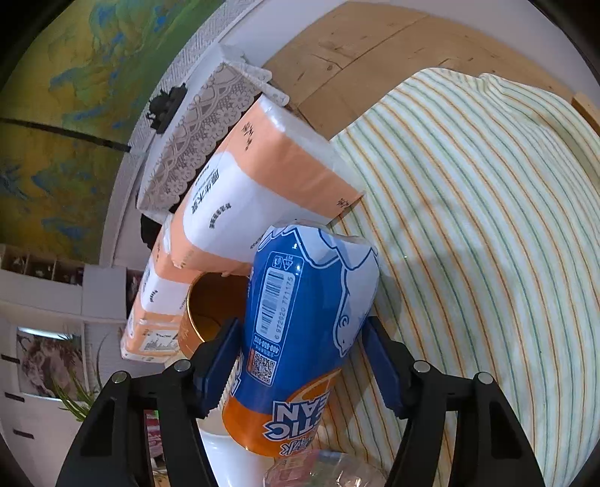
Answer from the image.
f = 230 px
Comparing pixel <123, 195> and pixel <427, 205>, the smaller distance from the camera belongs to pixel <427, 205>.
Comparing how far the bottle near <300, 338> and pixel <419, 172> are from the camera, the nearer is the bottle near <300, 338>.
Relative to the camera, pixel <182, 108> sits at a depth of 61.8 cm.
